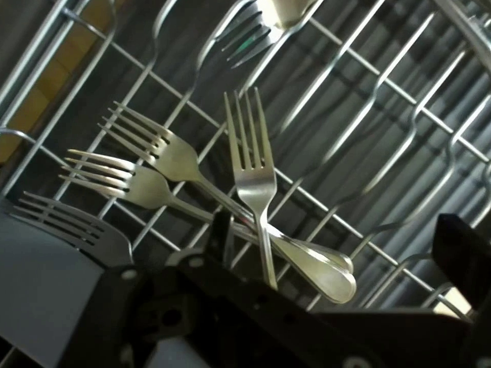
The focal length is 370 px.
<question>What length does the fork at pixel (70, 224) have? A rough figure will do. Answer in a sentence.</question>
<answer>The length of the fork at pixel (70, 224) is about 3 inches.</answer>
